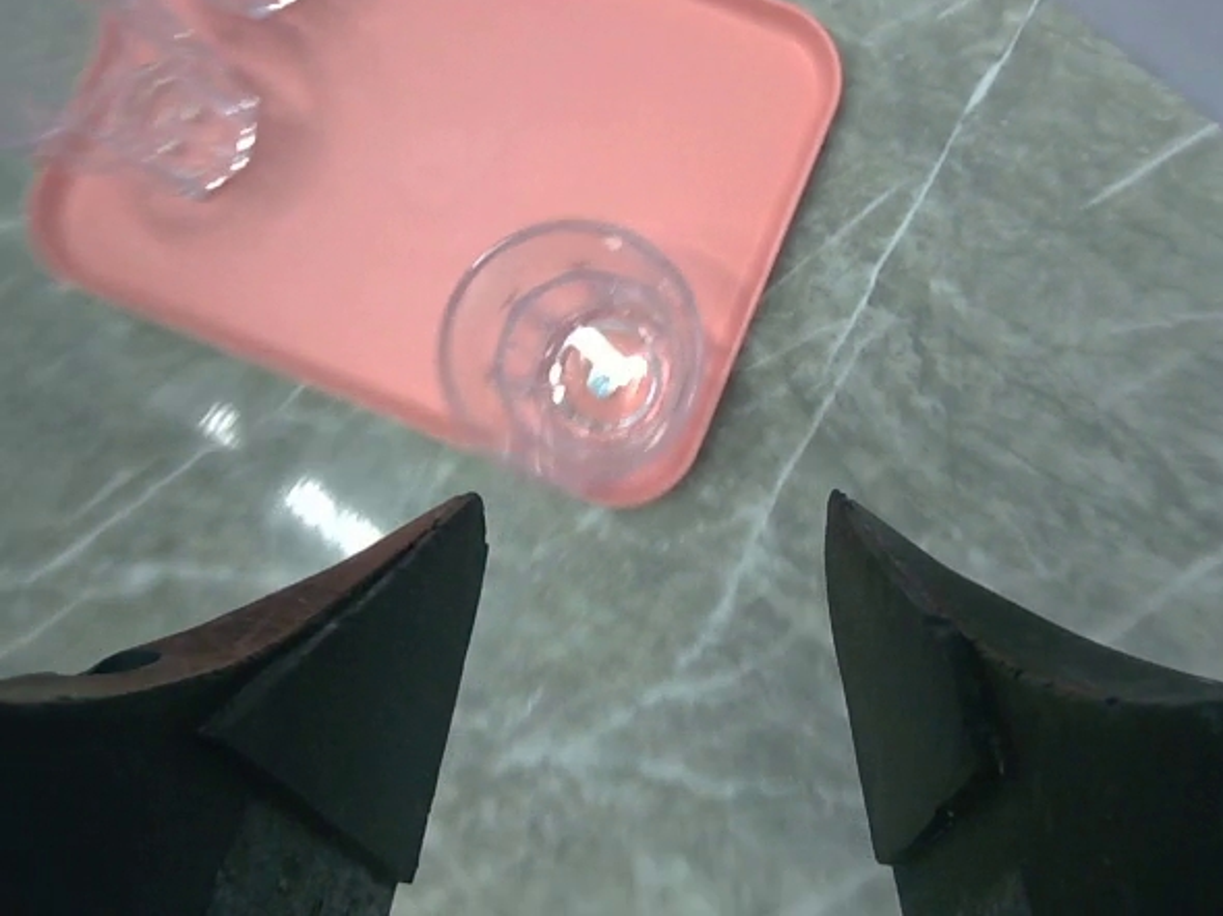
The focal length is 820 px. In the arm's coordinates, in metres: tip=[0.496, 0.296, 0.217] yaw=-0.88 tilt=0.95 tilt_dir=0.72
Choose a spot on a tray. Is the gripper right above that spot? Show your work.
Tray: pixel (477, 81)
Going straight down, the gripper lands at: (690, 492)
Gap right in the picture ~ -0.091 m
Gap up in the picture ~ 0.176 m
Picture right, in the arm's axes = (cos(yaw), sin(yaw)) = (cos(-0.88), sin(-0.88)) = (0.637, -0.771)
Picture up, in the arm's axes = (-sin(yaw), cos(yaw)) = (0.771, 0.637)
Move = gap right * picture right + gap up * picture up = -0.091 * (0.637, -0.771) + 0.176 * (0.771, 0.637) = (0.078, 0.182) m
New position = tip + move = (0.496, 0.296) + (0.078, 0.182) = (0.574, 0.478) m
Distance to move = sqrt(0.078**2 + 0.182**2) = 0.198 m
Lined up (within 0.02 m)? 0.198 >= 0.02, so no
